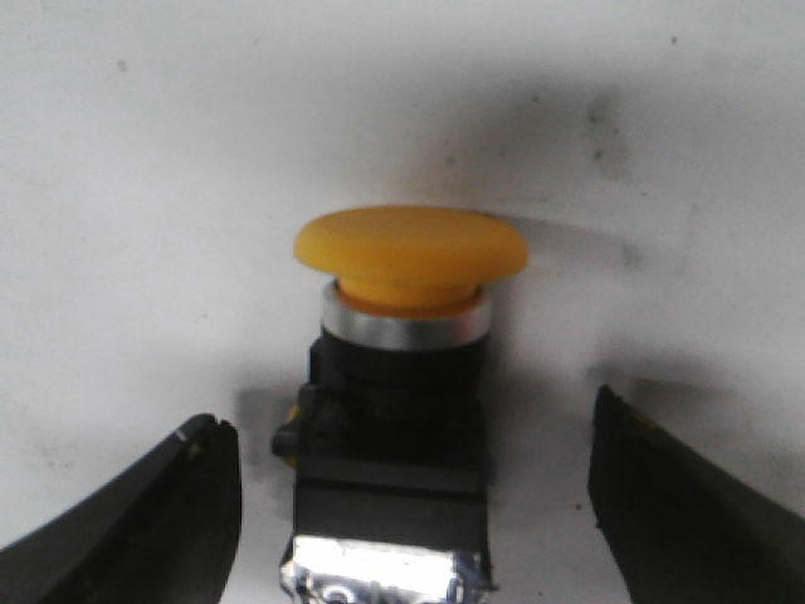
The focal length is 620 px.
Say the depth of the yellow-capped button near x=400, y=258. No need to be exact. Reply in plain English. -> I'd estimate 91 mm.
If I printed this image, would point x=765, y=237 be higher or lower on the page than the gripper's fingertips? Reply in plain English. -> In the image, point x=765, y=237 appears higher than the gripper's fingertips.
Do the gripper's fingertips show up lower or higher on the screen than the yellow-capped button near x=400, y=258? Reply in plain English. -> In the image, the gripper's fingertips appear lower than the yellow-capped button near x=400, y=258.
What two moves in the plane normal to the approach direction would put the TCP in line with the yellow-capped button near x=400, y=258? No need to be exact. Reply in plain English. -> Correction is 3 mm left and 43 mm up.
